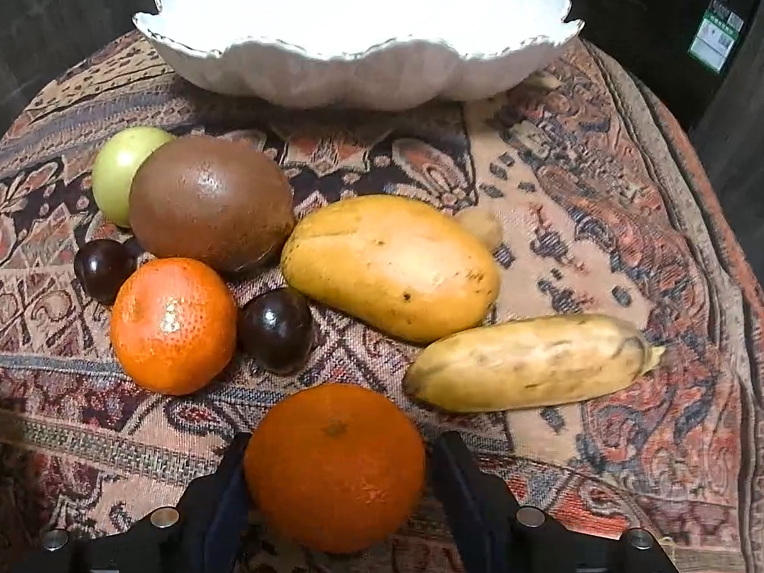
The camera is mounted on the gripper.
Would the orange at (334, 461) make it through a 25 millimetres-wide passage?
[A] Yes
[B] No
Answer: B
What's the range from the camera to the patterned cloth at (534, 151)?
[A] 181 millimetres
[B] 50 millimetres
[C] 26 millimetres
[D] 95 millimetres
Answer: A
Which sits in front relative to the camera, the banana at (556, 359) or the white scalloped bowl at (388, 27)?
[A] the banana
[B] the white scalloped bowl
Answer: A
